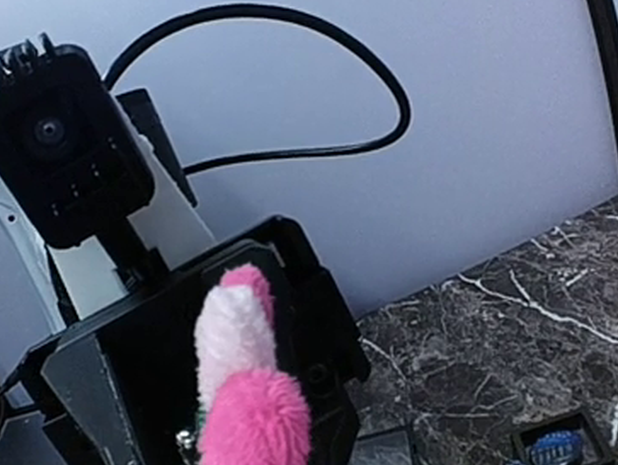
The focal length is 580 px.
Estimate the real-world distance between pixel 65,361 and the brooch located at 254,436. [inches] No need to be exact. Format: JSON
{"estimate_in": 4}
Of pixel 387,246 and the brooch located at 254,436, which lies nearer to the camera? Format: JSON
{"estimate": "brooch located at 254,436"}
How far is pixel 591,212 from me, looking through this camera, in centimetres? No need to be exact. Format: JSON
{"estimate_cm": 78}
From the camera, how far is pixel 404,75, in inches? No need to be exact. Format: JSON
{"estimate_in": 28}
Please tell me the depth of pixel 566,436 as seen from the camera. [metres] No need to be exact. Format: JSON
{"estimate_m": 0.42}
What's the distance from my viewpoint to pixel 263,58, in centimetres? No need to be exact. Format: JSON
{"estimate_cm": 68}
